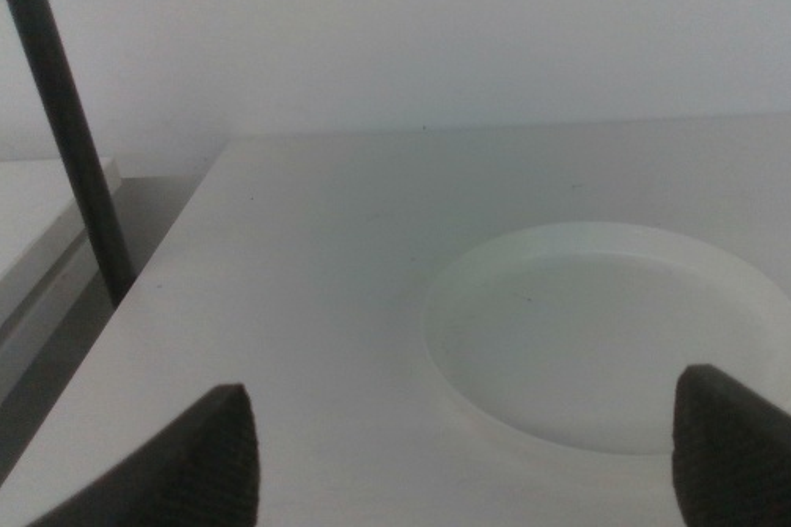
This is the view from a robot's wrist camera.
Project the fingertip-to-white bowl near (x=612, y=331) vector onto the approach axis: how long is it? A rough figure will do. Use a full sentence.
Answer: The forward distance from the fingertips along the approach axis to the white bowl near (x=612, y=331) is 0.24 m.
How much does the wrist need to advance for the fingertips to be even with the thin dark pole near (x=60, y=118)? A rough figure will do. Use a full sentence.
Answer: Only counting the approach direction, the thin dark pole near (x=60, y=118) is forward of the fingertip plane by 0.28 m.
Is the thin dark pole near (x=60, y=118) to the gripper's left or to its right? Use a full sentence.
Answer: Relative to the end effector, the thin dark pole near (x=60, y=118) falls on the left.
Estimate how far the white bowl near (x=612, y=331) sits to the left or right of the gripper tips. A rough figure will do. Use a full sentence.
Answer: Measured sideways from the fingers, the position of the white bowl near (x=612, y=331) is 0.09 m to the right.
